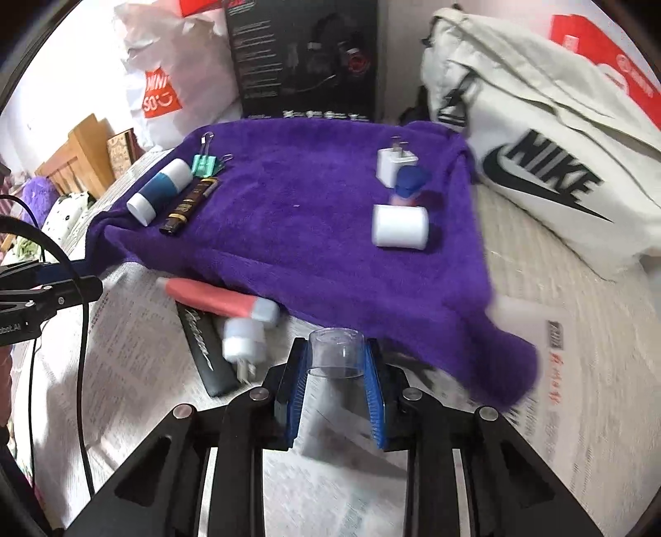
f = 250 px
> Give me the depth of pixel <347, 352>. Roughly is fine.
11cm
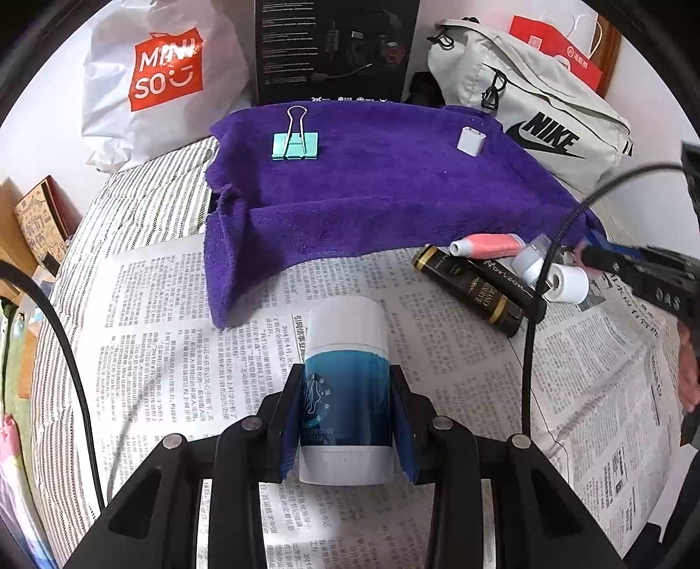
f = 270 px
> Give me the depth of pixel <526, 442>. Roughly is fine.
6cm
